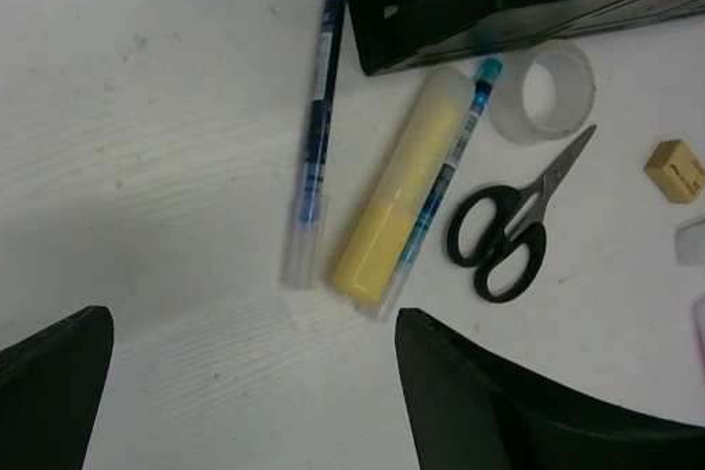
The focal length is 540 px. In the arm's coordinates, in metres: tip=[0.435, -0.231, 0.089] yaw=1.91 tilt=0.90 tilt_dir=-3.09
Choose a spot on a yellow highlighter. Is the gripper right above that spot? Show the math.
Yellow highlighter: pixel (395, 204)
Spot straight below the gripper: (194, 291)
Error right in the picture ≈ 0.086 m
Error up in the picture ≈ 0.037 m
Picture right, in the arm's axes = (cos(yaw), sin(yaw)) = (cos(1.91), sin(1.91)) = (-0.333, 0.943)
Picture up, in the arm's axes = (-sin(yaw), cos(yaw)) = (-0.943, -0.333)
Move = error right × picture right + error up × picture up = 0.086 × (-0.333, 0.943) + 0.037 × (-0.943, -0.333) = (-0.064, 0.069) m
Target = tip + move = (0.435, -0.231) + (-0.064, 0.069) = (0.371, -0.162) m
Distance to move = √((-0.064)² + 0.069²) = 0.094 m
Lined up (within 0.02 m)? 0.094 ≥ 0.02, so no
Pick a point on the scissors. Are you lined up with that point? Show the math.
Scissors: pixel (506, 225)
Spot straight below the gripper: (194, 291)
Error right in the picture ≈ 0.156 m
Error up in the picture ≈ 0.029 m
Picture right, in the arm's axes = (cos(yaw), sin(yaw)) = (cos(1.91), sin(1.91)) = (-0.333, 0.943)
Picture up, in the arm's axes = (-sin(yaw), cos(yaw)) = (-0.943, -0.333)
Move = error right × picture right + error up × picture up = 0.156 × (-0.333, 0.943) + 0.029 × (-0.943, -0.333) = (-0.079, 0.137) m
Target = tip + move = (0.435, -0.231) + (-0.079, 0.137) = (0.356, -0.094) m
Distance to move = √((-0.079)² + 0.137²) = 0.158 m
Lined up (within 0.02 m)? 0.158 ≥ 0.02, so no
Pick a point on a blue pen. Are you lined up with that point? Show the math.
Blue pen: pixel (315, 128)
Spot straight below the gripper: (194, 291)
Error right in the picture ≈ 0.051 m
Error up in the picture ≈ 0.070 m
Picture right, in the arm's axes = (cos(yaw), sin(yaw)) = (cos(1.91), sin(1.91)) = (-0.333, 0.943)
Picture up, in the arm's axes = (-sin(yaw), cos(yaw)) = (-0.943, -0.333)
Move = error right × picture right + error up × picture up = 0.051 × (-0.333, 0.943) + 0.070 × (-0.943, -0.333) = (-0.083, 0.025) m
Target = tip + move = (0.435, -0.231) + (-0.083, 0.025) = (0.352, -0.206) m
Distance to move = √((-0.083)² + 0.025²) = 0.087 m
Lined up (within 0.02 m)? 0.087 ≥ 0.02, so no
